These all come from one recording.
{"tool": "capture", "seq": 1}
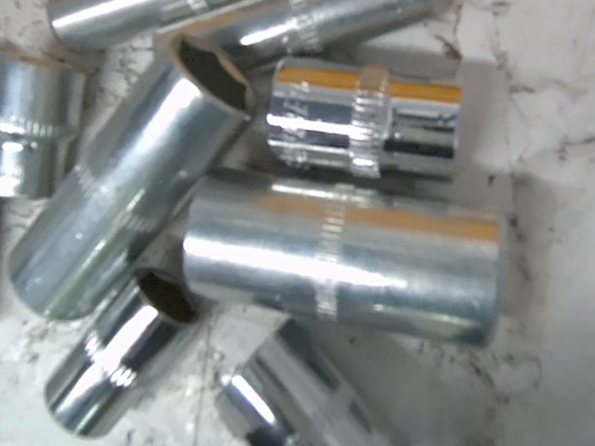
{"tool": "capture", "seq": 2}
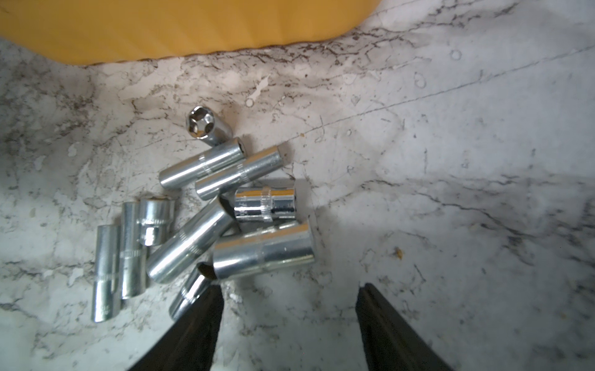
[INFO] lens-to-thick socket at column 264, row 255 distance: 9.6 centimetres
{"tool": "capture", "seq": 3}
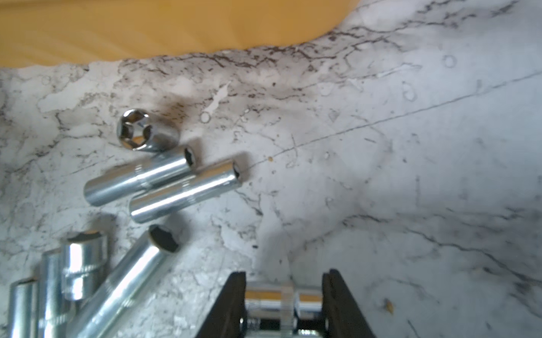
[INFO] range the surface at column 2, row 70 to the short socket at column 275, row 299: 17.3 centimetres
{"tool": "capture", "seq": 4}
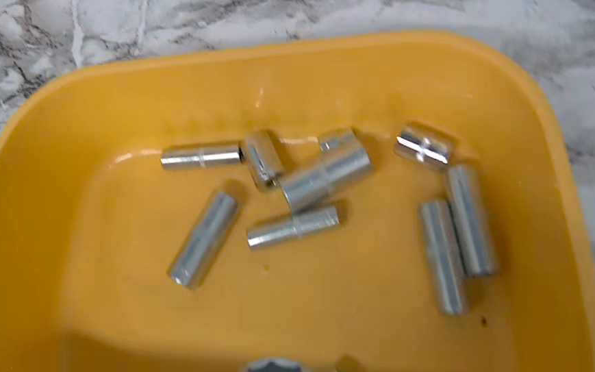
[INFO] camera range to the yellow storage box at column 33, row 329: 22.1 centimetres
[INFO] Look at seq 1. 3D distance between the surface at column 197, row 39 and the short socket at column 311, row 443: 6.4 centimetres
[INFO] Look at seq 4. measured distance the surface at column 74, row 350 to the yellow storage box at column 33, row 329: 2.4 centimetres
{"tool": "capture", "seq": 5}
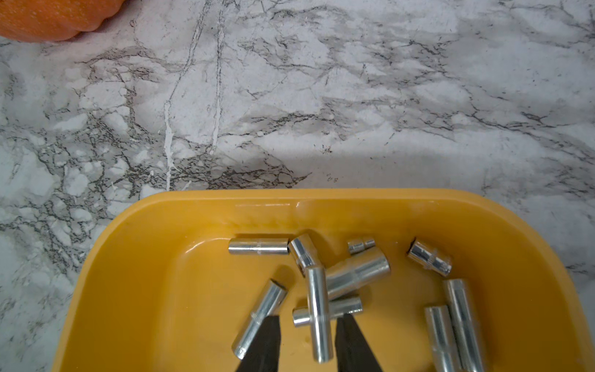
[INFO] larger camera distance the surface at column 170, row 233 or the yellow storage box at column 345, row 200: the surface at column 170, row 233
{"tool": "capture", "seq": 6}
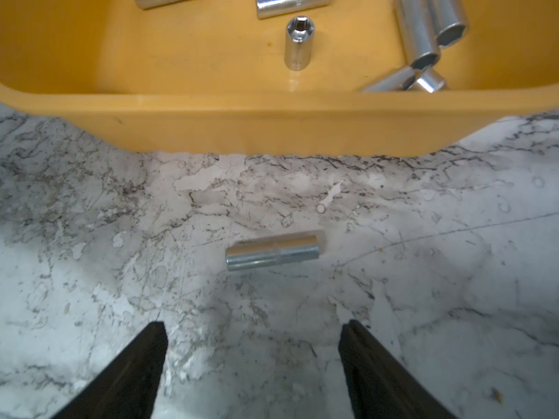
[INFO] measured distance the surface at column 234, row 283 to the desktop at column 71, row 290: 9.5 centimetres
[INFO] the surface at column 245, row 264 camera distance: 12.2 centimetres
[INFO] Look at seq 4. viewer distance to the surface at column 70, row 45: 31.2 centimetres
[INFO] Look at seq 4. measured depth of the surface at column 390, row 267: 22.8 centimetres
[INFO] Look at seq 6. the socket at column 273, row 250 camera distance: 12.2 centimetres
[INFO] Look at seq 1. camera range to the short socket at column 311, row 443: 9.7 centimetres
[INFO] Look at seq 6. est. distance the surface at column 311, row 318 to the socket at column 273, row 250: 3.8 centimetres
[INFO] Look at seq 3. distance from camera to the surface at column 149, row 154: 12.2 centimetres
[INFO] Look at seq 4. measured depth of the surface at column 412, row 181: 23.8 centimetres
